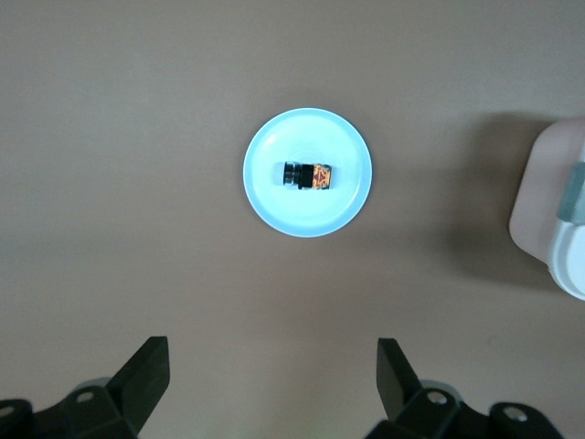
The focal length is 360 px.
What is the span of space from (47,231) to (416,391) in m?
0.621

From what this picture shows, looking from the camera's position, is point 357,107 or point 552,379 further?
point 552,379

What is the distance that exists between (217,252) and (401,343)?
341 millimetres

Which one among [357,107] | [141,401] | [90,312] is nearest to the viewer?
[141,401]

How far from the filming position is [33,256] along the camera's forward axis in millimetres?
567

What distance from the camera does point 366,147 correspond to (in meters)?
0.505

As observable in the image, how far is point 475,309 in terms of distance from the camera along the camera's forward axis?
1.889ft

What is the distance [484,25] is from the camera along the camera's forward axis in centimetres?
48.2

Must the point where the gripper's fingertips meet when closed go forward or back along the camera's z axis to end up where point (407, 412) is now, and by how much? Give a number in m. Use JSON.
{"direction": "back", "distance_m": 0.066}

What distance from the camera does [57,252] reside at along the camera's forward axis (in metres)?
0.565

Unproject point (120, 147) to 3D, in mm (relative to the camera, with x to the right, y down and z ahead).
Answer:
(-262, -113, 527)

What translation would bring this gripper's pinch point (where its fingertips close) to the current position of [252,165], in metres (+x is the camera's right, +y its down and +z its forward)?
(-0.052, -0.148, 0.355)

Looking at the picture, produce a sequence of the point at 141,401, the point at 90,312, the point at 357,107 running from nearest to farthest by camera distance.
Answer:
1. the point at 141,401
2. the point at 357,107
3. the point at 90,312

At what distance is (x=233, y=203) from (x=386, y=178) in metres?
0.234

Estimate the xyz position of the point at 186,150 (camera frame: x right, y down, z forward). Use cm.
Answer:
(-16.3, -10.9, 52.7)

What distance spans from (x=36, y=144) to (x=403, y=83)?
550mm

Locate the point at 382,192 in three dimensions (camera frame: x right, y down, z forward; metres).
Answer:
(0.132, -0.047, 0.536)

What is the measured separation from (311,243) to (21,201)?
457 millimetres

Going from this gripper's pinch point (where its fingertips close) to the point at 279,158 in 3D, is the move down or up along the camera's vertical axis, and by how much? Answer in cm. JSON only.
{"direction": "up", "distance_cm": 15.7}

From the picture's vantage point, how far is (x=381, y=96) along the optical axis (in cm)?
50.6

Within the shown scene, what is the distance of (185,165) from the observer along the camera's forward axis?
0.532 meters

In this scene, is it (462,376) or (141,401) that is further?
(462,376)

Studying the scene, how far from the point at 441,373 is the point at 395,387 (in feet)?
1.847

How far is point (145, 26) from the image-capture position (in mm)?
490

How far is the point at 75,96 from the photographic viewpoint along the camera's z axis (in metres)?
0.512

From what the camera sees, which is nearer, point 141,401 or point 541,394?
point 141,401

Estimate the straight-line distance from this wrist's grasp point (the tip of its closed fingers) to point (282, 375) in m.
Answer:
0.486
